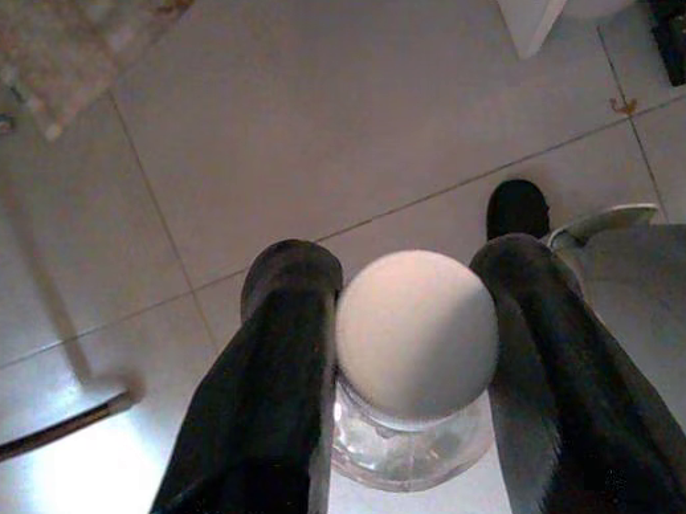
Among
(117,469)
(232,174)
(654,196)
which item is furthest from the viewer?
(117,469)

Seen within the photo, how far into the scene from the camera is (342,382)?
0.271 ft

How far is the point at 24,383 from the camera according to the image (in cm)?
82.0

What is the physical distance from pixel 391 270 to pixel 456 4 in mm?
615

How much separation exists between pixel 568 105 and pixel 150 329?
0.609 m

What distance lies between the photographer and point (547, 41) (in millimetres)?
596

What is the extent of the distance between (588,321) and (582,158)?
611mm

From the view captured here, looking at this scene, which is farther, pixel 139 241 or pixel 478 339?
pixel 139 241

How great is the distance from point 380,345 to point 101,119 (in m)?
0.756

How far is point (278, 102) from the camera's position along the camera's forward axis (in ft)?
2.211

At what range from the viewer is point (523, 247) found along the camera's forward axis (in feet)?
0.289

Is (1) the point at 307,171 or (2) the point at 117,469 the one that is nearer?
(1) the point at 307,171

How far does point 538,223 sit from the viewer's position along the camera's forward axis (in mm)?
614

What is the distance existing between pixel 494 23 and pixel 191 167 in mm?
414

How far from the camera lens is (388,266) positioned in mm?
83

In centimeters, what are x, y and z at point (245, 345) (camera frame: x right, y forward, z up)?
(-1.2, 7.1, -1.1)

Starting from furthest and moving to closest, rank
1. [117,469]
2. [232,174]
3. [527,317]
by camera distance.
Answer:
[117,469], [232,174], [527,317]

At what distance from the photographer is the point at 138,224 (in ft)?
2.435

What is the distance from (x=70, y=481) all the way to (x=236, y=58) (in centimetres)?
64.4

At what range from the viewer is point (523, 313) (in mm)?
74

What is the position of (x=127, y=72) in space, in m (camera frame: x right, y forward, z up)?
(-0.278, 0.715, 0.240)

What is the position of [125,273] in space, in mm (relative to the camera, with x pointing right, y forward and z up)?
(-294, 759, -22)

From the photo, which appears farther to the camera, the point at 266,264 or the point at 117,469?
the point at 117,469
